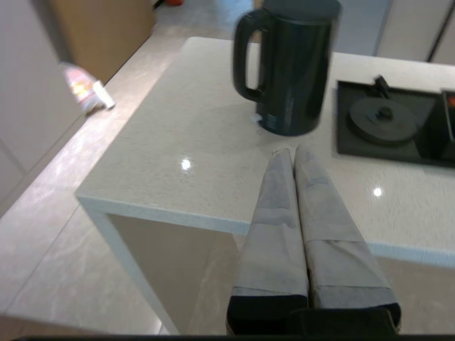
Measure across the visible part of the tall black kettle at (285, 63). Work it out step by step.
Real span ≈ 16.6 cm
Opposite edges: (233, 53), (327, 71)
Apparent span = √((327 - 233)² + (71 - 53)²) = 96 px
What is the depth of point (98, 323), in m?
1.179
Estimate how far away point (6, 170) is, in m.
1.478
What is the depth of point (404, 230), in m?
0.489
